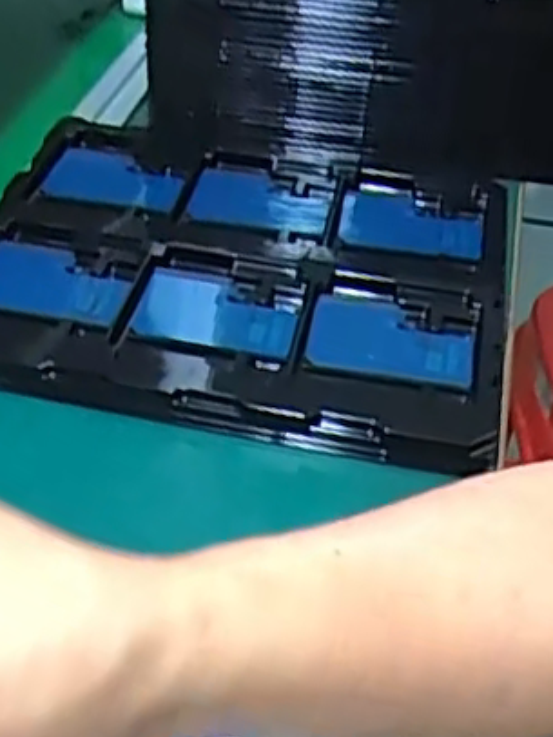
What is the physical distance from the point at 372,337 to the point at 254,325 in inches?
2.61

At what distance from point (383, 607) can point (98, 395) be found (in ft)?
0.90

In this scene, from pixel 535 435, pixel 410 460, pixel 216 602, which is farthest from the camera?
pixel 535 435

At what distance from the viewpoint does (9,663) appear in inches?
8.30

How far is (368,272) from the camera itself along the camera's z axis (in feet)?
2.06

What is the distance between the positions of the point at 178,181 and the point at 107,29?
0.32 m

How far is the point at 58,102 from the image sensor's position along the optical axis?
3.510ft

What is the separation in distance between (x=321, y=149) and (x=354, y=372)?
26.1 cm

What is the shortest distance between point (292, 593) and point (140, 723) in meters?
0.05

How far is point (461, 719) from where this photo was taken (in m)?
0.31

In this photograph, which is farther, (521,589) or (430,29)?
(430,29)

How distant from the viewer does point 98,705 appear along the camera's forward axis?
0.23m

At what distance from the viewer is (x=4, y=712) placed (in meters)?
0.21

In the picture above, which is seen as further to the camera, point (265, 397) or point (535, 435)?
point (535, 435)

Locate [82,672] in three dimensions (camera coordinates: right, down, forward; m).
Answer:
(-0.043, 0.067, 0.220)

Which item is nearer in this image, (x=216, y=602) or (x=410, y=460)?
(x=216, y=602)

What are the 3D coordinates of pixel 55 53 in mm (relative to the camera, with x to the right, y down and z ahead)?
(-222, -315, 1042)

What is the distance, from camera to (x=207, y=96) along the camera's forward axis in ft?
2.44

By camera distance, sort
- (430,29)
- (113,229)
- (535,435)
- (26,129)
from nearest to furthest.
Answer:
1. (113,229)
2. (430,29)
3. (535,435)
4. (26,129)

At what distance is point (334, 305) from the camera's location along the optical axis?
1.990 ft

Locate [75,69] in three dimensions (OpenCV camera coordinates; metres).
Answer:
(-0.199, -0.294, 1.026)

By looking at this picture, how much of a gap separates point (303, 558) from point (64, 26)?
850 mm

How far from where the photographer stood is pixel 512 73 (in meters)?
0.70
